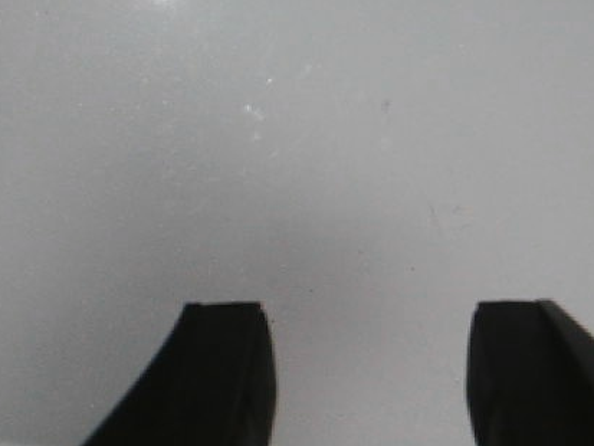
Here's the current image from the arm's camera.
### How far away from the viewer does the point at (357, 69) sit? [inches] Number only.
13.8

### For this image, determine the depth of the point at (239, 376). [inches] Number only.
3.7

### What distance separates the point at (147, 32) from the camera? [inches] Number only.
13.9

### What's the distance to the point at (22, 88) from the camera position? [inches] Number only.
13.6

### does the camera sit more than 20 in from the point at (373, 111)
No.

